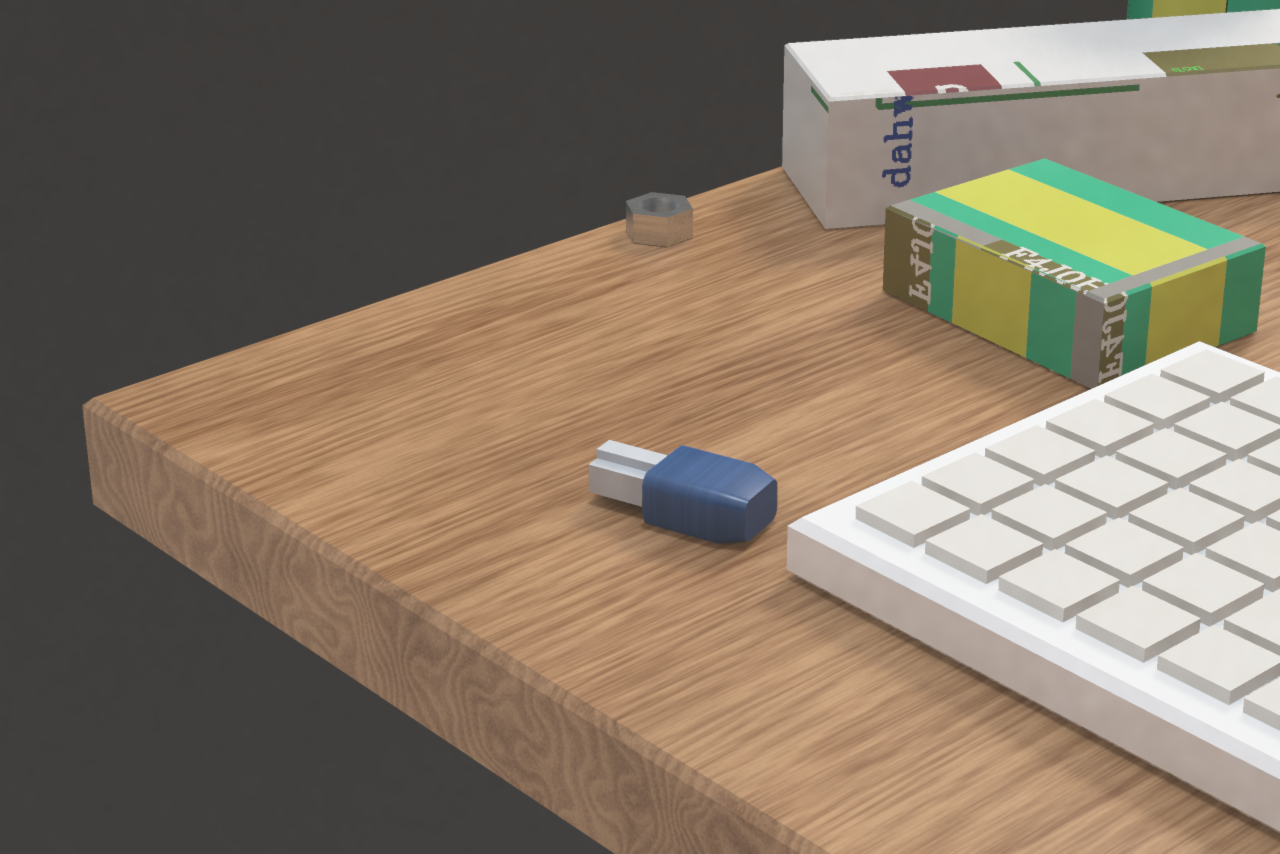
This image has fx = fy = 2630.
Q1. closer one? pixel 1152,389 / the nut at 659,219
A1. Pixel 1152,389

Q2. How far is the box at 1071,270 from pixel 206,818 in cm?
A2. 63.1 cm

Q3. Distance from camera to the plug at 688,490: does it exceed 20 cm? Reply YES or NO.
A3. YES

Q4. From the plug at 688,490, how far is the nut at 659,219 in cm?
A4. 15.8 cm

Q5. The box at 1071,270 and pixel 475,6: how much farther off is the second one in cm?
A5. 47.2 cm

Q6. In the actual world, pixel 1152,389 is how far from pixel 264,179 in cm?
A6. 54.5 cm

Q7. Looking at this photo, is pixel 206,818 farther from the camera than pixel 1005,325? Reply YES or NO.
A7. YES

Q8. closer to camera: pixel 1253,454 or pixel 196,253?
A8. Pixel 1253,454

